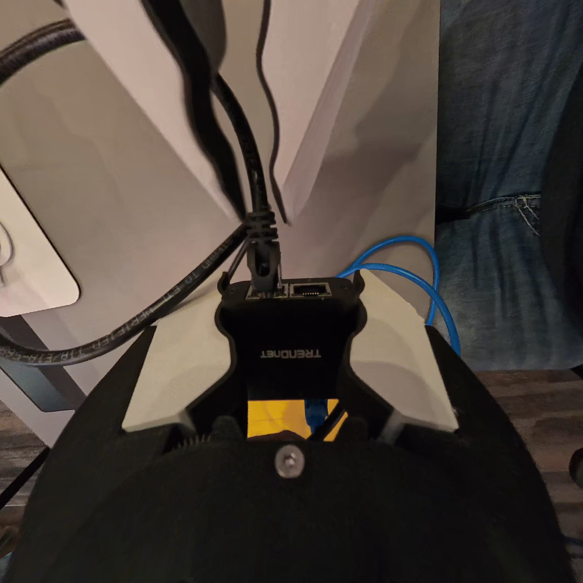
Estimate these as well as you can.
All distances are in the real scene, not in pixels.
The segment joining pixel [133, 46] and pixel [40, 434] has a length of 0.736m.
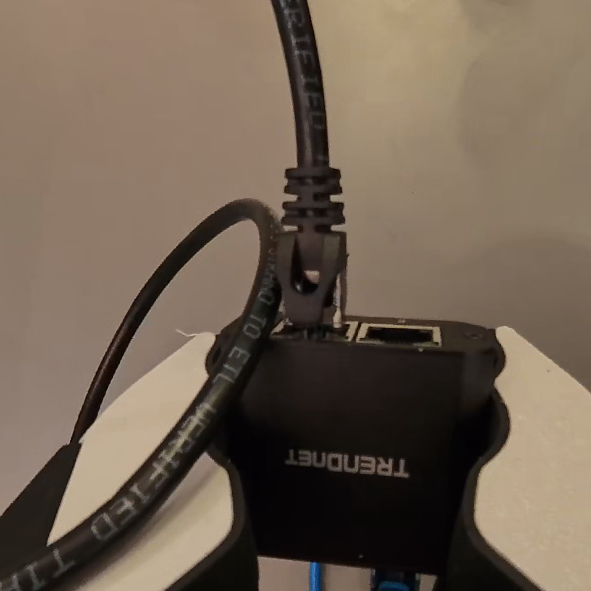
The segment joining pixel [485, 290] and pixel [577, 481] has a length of 0.203m.
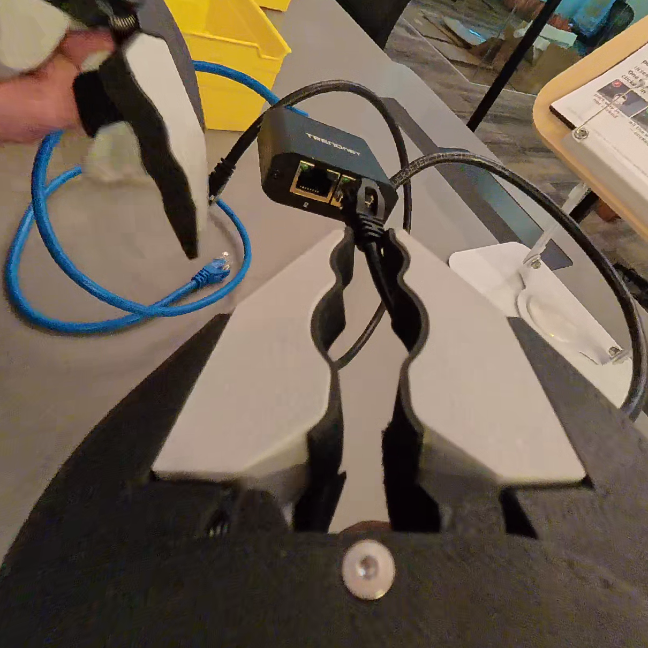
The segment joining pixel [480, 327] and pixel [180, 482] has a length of 0.062m.
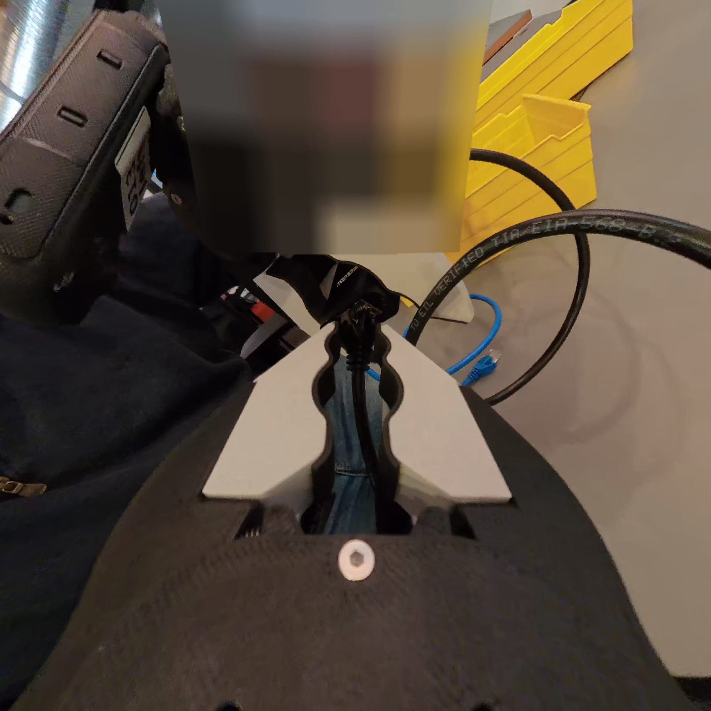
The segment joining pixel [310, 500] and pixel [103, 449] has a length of 0.308m.
